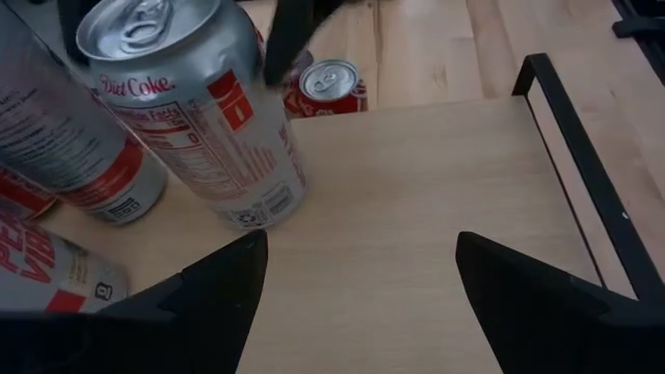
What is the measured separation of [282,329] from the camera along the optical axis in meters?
0.176

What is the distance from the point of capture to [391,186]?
0.210 meters

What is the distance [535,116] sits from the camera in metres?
0.219

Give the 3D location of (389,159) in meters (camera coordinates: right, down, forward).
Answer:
(0.035, -0.020, 0.220)

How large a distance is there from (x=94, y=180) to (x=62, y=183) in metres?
0.014

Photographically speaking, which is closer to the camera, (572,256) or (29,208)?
(572,256)

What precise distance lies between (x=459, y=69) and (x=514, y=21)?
0.429ft

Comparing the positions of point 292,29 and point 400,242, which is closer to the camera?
point 292,29

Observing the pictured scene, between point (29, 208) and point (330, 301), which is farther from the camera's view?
point (29, 208)

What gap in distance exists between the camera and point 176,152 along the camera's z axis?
0.463 feet

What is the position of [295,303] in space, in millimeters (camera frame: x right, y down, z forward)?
(-21, 62, 182)

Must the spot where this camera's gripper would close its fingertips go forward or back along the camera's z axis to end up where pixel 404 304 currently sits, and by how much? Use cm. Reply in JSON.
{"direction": "forward", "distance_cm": 6.4}

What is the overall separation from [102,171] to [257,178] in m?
0.092

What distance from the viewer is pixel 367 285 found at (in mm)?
182

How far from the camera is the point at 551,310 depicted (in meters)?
0.067

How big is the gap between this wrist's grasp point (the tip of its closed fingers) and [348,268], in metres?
0.082

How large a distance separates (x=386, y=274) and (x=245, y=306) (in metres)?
0.110

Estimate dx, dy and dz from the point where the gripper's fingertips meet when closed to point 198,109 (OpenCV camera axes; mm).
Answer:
(-61, -49, 16)

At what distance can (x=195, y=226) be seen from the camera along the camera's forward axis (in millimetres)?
216

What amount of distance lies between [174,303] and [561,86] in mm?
214

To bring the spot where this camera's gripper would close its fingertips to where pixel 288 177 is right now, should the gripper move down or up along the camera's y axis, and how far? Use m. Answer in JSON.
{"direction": "up", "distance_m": 0.026}

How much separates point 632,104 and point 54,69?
1.739 feet

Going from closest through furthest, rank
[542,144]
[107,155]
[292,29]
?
1. [292,29]
2. [107,155]
3. [542,144]

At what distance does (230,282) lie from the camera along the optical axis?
77mm

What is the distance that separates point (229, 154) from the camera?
0.148 m

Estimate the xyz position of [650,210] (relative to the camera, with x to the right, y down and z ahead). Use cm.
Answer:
(30.6, 2.0, 32.2)

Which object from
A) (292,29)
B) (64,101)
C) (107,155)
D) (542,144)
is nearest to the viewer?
(292,29)
